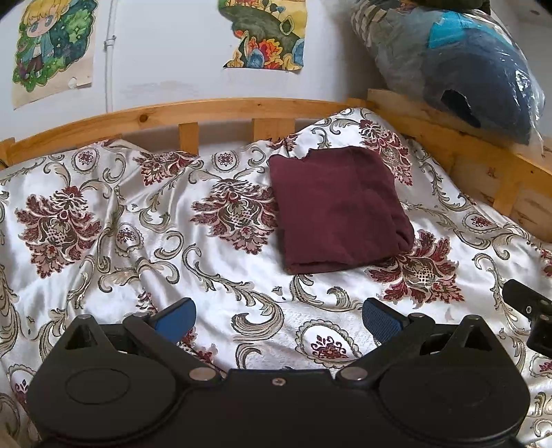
Q1. Checking: how far is the surface at (184, 134) from my camera right now?
A1. The camera is 546 mm from the surface at (184, 134).

Q2. What's the z-distance of the maroon garment at pixel (337, 206) from the camera?
A2. Approximately 370 mm.

Q3. If you measured straight from the surface at (279, 139) to the floral satin bedspread at pixel (103, 221) with a ruler, what would you get?
A3. Somewhere around 482 mm.

